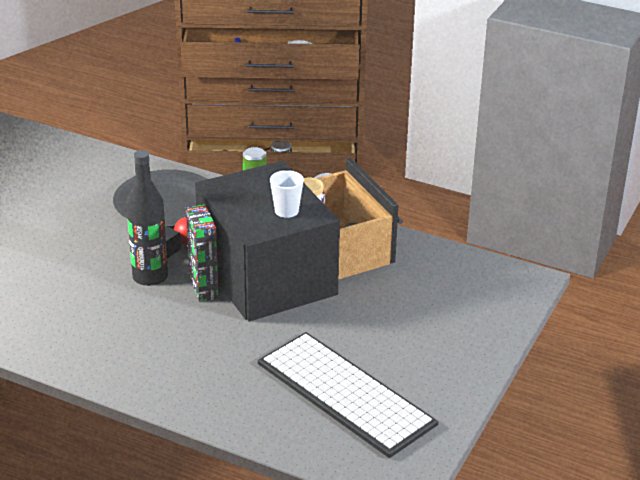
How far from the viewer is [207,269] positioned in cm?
273.3

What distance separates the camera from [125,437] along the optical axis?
363.4 cm

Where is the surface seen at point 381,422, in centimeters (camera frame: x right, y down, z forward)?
(11.3, 33.6, 245.8)

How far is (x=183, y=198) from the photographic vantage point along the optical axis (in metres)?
3.090

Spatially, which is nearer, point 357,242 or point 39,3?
point 357,242

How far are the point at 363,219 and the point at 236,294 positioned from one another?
353 mm

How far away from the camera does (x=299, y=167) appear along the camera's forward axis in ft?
15.198

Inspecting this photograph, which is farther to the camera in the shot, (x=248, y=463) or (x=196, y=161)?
(x=196, y=161)

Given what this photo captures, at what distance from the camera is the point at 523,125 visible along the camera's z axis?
408.7cm

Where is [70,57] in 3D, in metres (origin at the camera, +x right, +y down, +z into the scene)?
(-1.023, -0.748, 5.479)

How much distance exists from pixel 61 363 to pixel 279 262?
471 mm

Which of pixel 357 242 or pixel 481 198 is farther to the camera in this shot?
pixel 481 198

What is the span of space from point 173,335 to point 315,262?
12.70 inches

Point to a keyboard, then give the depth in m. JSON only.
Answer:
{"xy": [348, 394], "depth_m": 2.517}

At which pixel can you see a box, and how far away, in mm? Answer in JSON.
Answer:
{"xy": [202, 252], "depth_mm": 2706}

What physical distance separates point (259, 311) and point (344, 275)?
0.213 meters

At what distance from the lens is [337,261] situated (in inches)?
108.25

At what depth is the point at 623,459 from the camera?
3.591 meters

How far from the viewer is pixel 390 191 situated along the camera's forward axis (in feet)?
15.334
